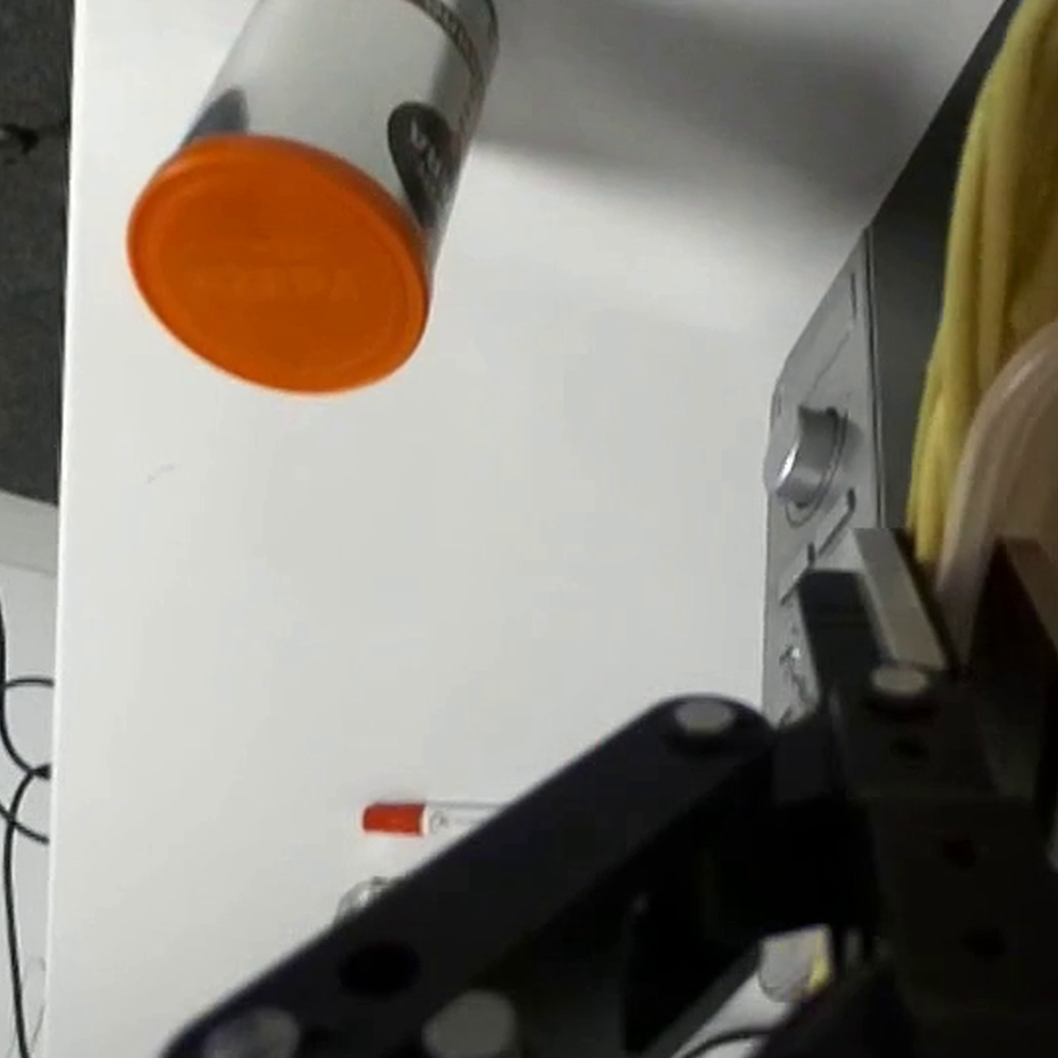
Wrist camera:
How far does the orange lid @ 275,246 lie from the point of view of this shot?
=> 0.336 meters
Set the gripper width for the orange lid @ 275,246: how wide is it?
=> 0.075 meters
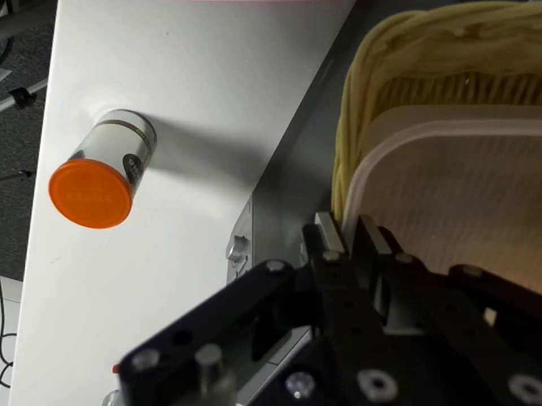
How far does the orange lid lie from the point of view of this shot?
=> 0.362 meters
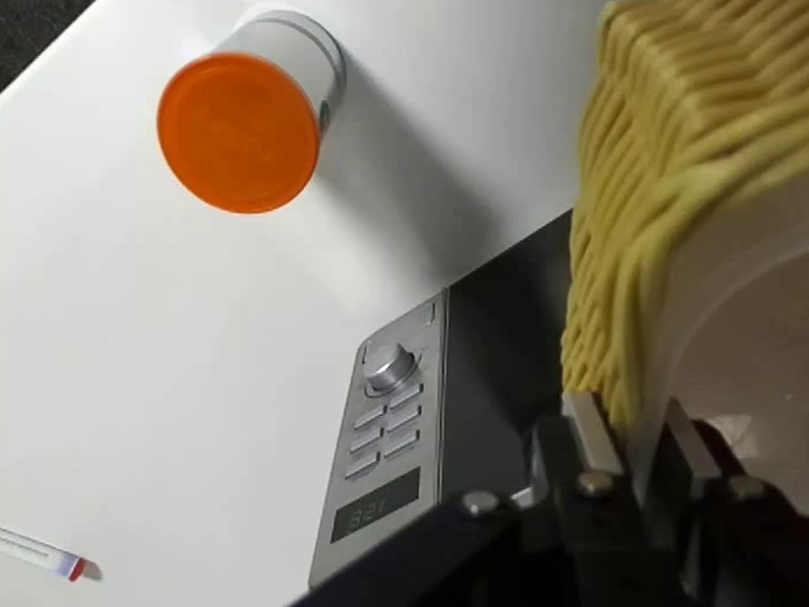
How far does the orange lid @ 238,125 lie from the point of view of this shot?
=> 0.376 meters
